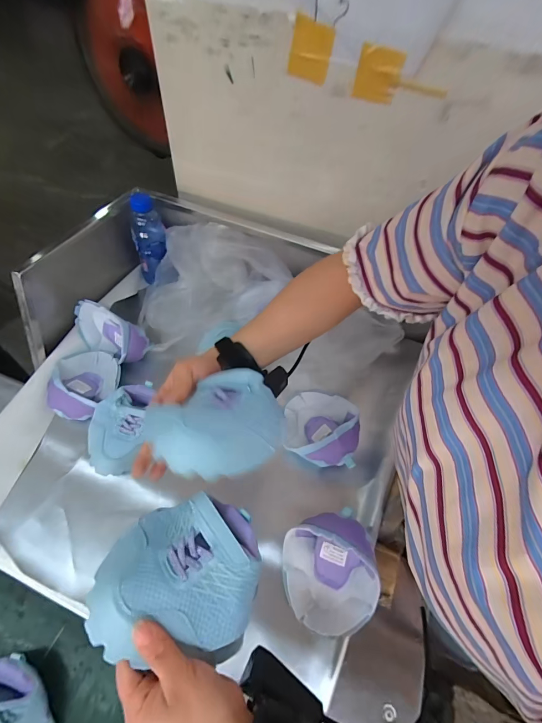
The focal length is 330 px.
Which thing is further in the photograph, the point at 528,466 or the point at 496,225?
the point at 496,225

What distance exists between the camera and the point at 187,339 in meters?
0.680

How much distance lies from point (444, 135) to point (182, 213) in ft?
1.629

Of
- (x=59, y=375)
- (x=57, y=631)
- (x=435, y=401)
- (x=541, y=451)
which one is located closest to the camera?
(x=541, y=451)

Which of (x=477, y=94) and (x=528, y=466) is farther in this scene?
(x=477, y=94)

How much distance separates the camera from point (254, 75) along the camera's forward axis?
0.513 meters

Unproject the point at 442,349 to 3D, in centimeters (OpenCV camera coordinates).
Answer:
(14.2, -1.0, 27.2)

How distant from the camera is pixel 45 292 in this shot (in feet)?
2.261

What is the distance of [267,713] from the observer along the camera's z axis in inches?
10.00

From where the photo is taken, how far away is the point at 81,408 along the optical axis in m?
0.573

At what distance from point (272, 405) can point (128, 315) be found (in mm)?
595

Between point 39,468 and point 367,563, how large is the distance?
53.8 centimetres

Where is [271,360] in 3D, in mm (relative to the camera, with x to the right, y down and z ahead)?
(1, -2, 413)

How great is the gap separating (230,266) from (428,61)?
42.2 centimetres

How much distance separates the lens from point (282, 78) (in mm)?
511

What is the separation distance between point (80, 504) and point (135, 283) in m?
0.480

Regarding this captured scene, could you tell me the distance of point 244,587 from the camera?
0.290 metres

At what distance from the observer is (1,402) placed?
24.02 inches

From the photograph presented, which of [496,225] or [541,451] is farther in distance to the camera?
[496,225]

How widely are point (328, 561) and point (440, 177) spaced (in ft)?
1.971

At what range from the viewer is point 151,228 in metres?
0.715

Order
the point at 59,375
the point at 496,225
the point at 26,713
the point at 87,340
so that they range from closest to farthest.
the point at 496,225
the point at 26,713
the point at 59,375
the point at 87,340

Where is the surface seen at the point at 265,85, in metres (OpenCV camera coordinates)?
(-0.009, -0.437, 0.521)
